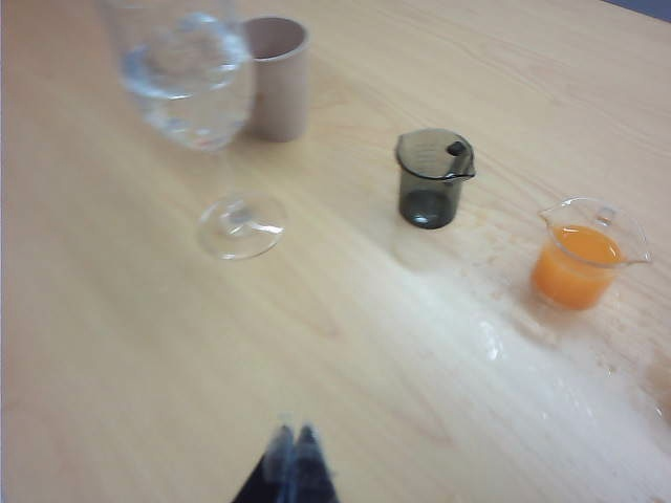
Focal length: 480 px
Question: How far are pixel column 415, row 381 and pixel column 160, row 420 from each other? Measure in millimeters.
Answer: The real-world distance between pixel column 415, row 381 and pixel column 160, row 420 is approximately 168mm.

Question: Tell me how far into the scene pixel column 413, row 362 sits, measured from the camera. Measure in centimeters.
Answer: Measured from the camera, pixel column 413, row 362 is 32.6cm away.

